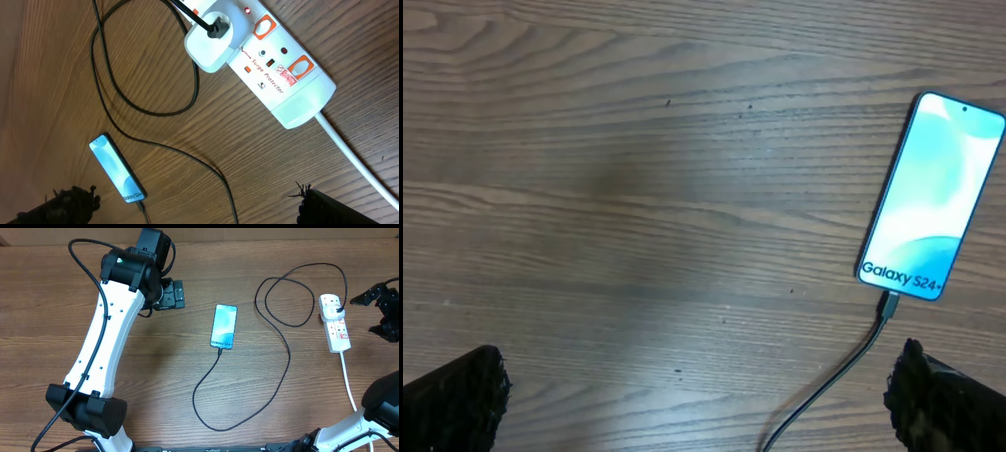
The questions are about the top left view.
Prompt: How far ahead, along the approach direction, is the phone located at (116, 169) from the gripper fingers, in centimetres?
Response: 29.6 cm

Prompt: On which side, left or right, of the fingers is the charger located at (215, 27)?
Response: Right

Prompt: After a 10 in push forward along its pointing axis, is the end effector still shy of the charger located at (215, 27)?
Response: No

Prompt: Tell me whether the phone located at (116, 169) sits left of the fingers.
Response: Yes

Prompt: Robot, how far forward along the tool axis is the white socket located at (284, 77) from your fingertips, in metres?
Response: 0.148 m

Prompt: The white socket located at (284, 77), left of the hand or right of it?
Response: Right

